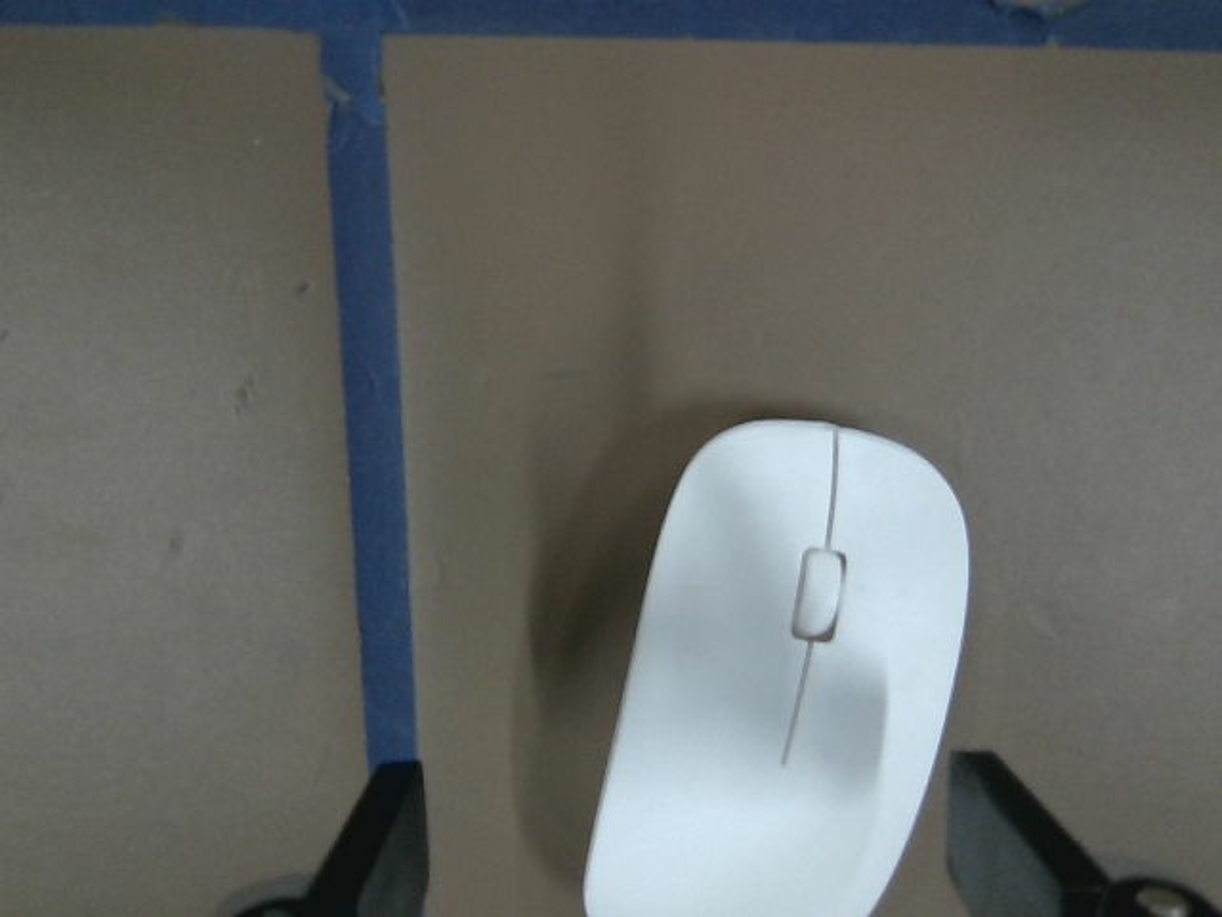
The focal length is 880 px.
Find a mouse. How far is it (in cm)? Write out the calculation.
Location: (791, 686)
Opposite edges: (633, 653), (944, 723)
Size in pixels = √((944 - 633)² + (723 - 653)²) = 319 px
Actual size ≈ 5.8 cm
Distance from the camera = focal length × actual size / size in pixels = 880 × 5.8 / 319 = 16.0 cm
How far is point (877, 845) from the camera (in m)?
0.166
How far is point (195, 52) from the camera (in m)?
0.141
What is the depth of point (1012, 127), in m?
0.151
